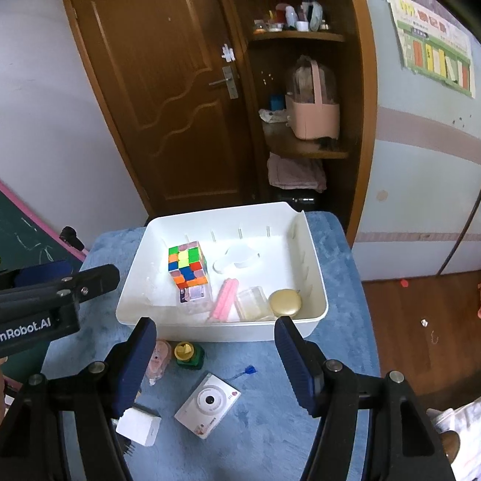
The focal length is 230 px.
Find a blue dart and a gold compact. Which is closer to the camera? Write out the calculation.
Blue dart: at (246, 371), depth ≈ 31.0 cm
Gold compact: at (285, 302), depth ≈ 35.2 cm
Depths: 31.0 < 35.2
Answer: blue dart
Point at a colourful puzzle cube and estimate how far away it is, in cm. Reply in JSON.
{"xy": [188, 268], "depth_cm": 36.1}
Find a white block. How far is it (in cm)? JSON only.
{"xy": [138, 427], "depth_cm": 25.1}
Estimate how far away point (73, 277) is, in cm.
11.4
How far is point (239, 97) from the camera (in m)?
0.96
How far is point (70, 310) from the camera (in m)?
0.08
